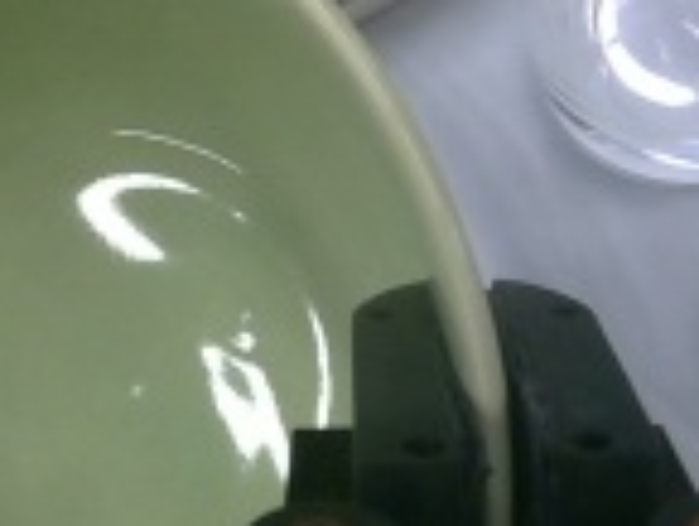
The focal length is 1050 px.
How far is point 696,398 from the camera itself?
0.202 metres

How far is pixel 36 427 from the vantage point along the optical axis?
0.594 ft

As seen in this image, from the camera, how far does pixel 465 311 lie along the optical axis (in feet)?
0.289

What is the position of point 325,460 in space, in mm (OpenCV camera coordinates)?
(-2, 17, 90)

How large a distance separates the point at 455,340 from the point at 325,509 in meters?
0.021

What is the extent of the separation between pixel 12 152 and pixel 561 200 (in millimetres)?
112

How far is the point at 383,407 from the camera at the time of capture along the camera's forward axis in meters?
0.085

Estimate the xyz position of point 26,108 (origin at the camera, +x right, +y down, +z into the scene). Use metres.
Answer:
(-0.051, -0.024, 0.170)

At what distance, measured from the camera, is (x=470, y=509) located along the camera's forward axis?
79mm

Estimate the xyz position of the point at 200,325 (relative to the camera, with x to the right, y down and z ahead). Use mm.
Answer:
(-25, 11, 175)

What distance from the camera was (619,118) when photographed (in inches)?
7.99

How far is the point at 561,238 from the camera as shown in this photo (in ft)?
0.722

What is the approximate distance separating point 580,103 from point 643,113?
14mm

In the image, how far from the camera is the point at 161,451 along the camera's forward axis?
0.582 ft

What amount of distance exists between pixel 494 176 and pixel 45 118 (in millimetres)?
100

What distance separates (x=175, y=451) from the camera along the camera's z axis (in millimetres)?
177
